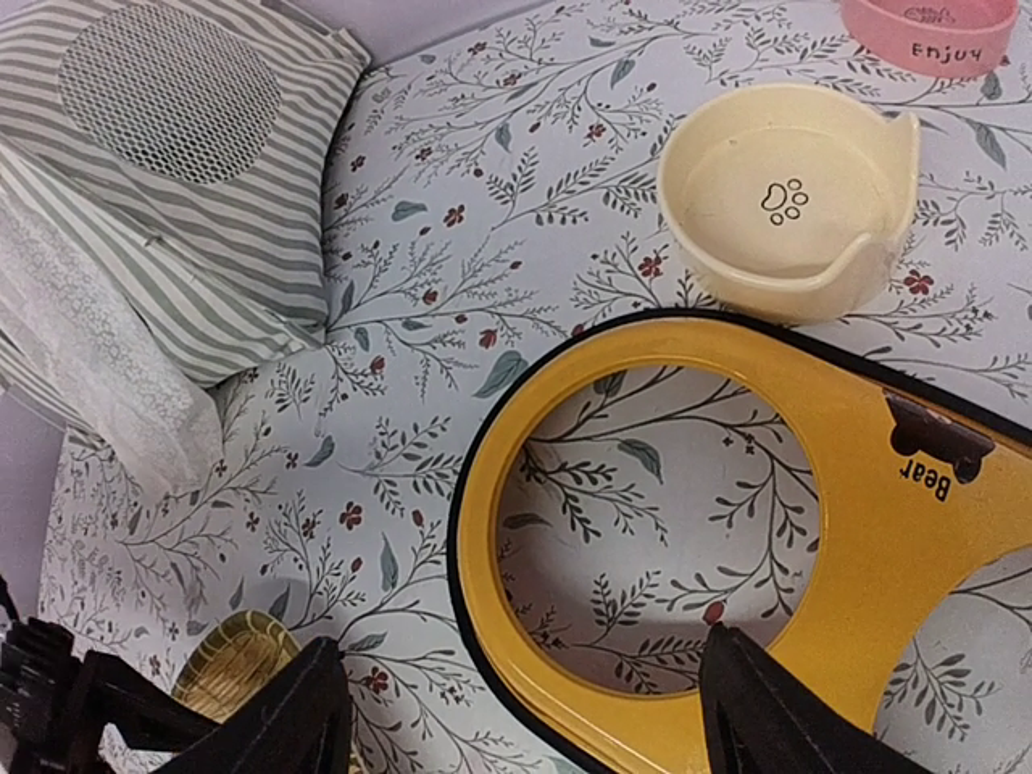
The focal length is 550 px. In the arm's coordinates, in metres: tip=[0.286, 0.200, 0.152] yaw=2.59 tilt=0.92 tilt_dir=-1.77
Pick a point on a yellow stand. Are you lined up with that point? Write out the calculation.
Yellow stand: at (926, 491)
Spot straight below the gripper: (667, 625)
Offset right in the picture ≈ 0.106 m
Offset up in the picture ≈ 0.034 m
Picture right, in the arm's axes = (cos(yaw), sin(yaw)) = (cos(2.59), sin(2.59)) = (-0.852, 0.524)
Picture up, in the arm's axes = (-sin(yaw), cos(yaw)) = (-0.524, -0.852)
Move = offset right × picture right + offset up × picture up = 0.106 × (-0.852, 0.524) + 0.034 × (-0.524, -0.852) = (-0.108, 0.027) m
Target = tip + move = (0.286, 0.200) + (-0.108, 0.027) = (0.178, 0.227) m
Distance to move = √((-0.108)² + 0.027²) = 0.111 m
Lined up (within 0.02 m)? 0.111 ≥ 0.02, so no
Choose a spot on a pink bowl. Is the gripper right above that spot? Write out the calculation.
Pink bowl: at (944, 39)
Spot straight below the gripper: (667, 625)
Offset right in the picture ≈ 0.222 m
Offset up in the picture ≈ 0.267 m
Picture right, in the arm's axes = (cos(yaw), sin(yaw)) = (cos(2.59), sin(2.59)) = (-0.852, 0.524)
Picture up, in the arm's axes = (-sin(yaw), cos(yaw)) = (-0.524, -0.852)
Move = offset right × picture right + offset up × picture up = 0.222 × (-0.852, 0.524) + 0.267 × (-0.524, -0.852) = (-0.329, -0.111) m
Target = tip + move = (0.286, 0.200) + (-0.329, -0.111) = (-0.043, 0.089) m
Distance to move = √((-0.329)² + (-0.111)²) = 0.347 m
Lined up (within 0.02 m)? 0.347 ≥ 0.02, so no
